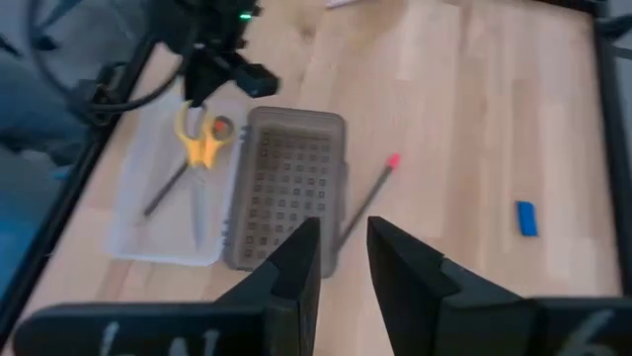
### If this image were displayed normally, would the scissors at <215, 132> show up on the right or left half?
left

### If the scissors at <215, 132> were moved to the other side of the dark pencil at <393, 159>, which way would it travel in the picture, right or left?
right

